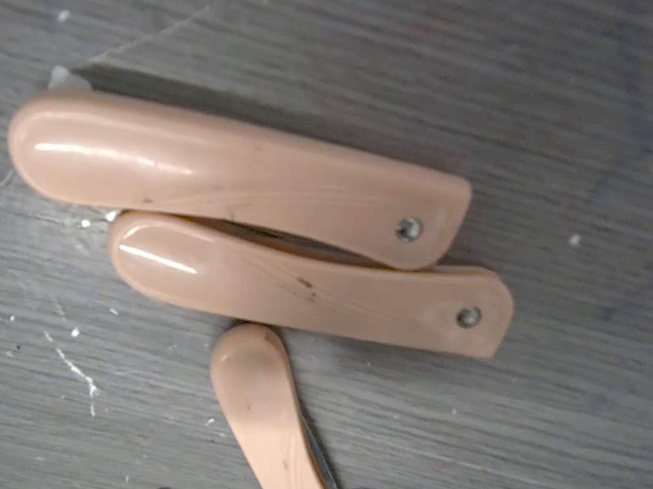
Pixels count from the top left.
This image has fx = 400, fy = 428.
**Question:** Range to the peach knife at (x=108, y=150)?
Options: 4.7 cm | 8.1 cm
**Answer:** 8.1 cm

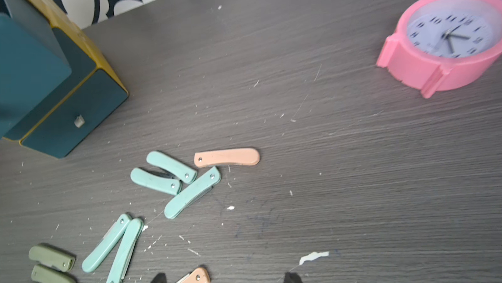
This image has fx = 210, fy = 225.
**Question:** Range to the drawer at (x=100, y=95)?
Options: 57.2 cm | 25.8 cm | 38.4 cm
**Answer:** 38.4 cm

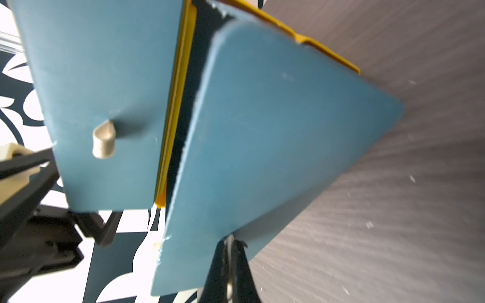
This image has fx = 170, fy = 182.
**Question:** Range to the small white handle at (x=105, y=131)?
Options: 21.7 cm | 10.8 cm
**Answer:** 10.8 cm

